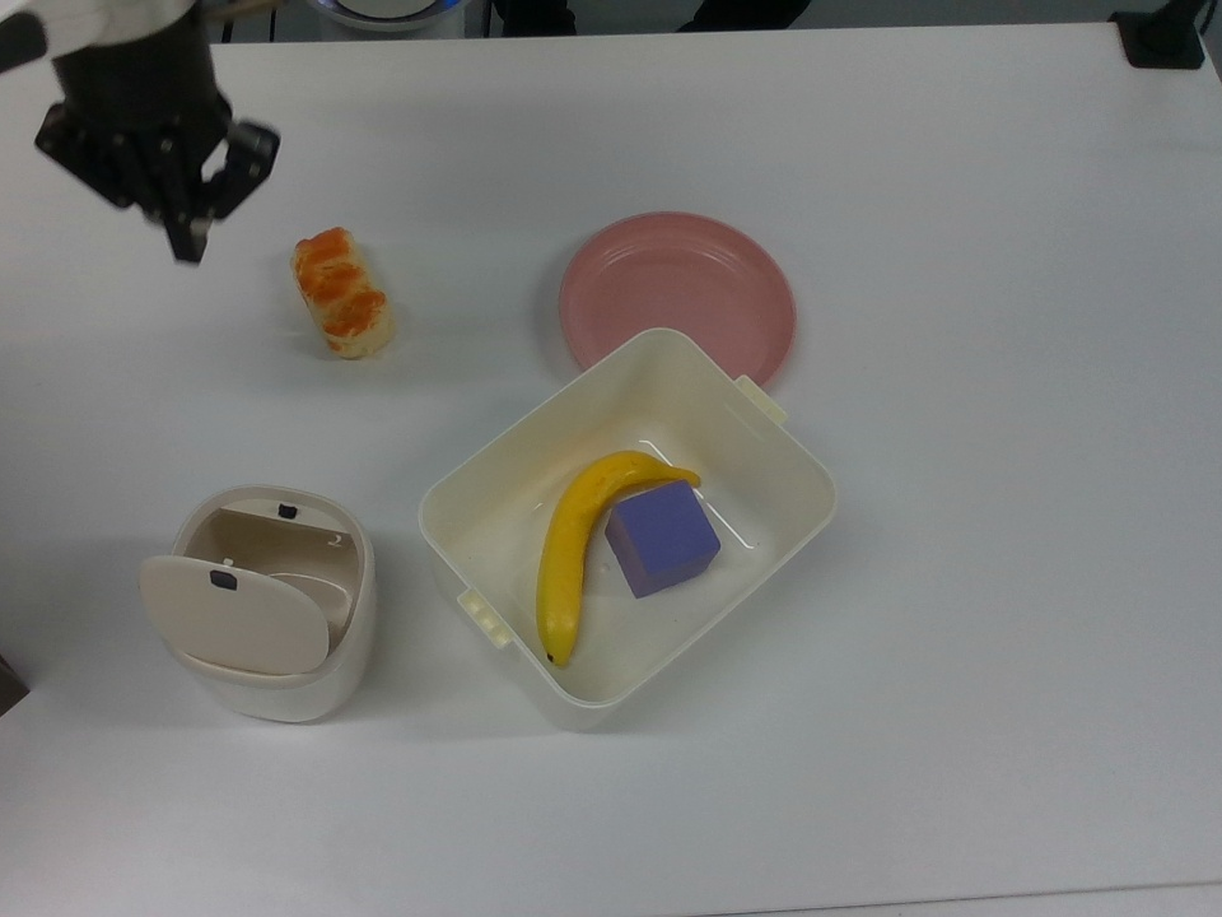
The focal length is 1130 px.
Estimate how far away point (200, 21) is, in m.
0.532
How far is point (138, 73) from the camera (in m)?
0.514
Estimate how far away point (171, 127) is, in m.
0.572
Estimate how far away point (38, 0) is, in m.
0.459
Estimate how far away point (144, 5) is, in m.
0.481
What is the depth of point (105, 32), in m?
0.485
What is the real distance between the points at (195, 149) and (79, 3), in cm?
12.1
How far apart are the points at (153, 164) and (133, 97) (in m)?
0.075
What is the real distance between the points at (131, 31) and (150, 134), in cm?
9.3
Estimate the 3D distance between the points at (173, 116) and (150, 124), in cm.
1.1
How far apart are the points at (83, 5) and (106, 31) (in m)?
0.017
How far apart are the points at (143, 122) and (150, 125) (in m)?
0.004
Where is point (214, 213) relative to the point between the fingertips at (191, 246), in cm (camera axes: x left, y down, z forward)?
-2.5, -0.9, -5.1
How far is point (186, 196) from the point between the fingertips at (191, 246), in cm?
6.0
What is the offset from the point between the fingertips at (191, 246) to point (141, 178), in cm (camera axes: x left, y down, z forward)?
0.8, -2.2, -7.2
